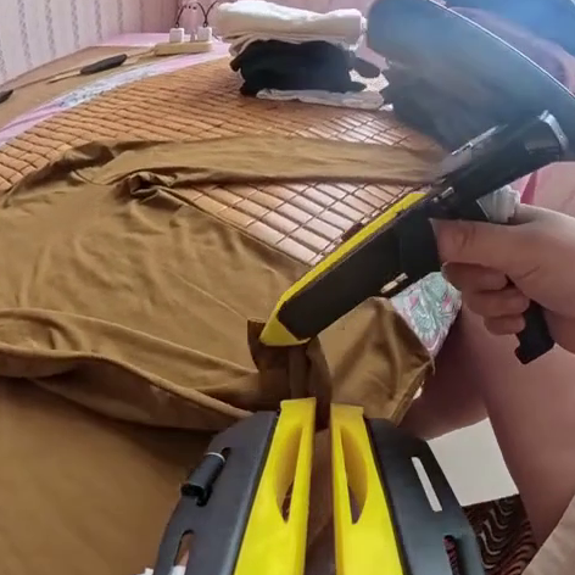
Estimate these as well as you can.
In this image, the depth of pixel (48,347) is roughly 0.264 metres.
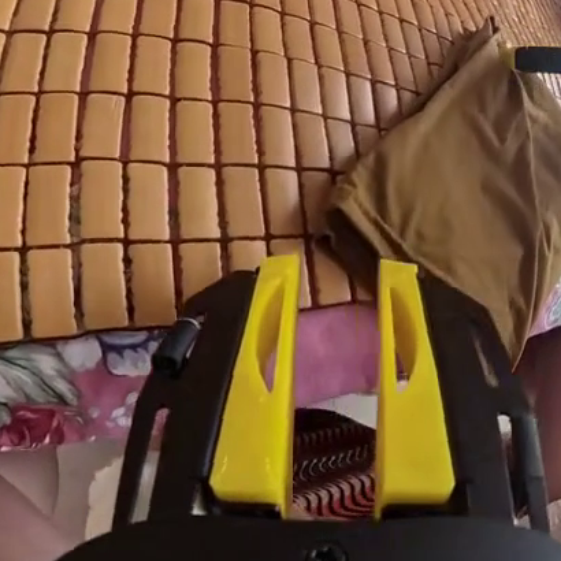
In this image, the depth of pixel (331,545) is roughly 0.050 metres.
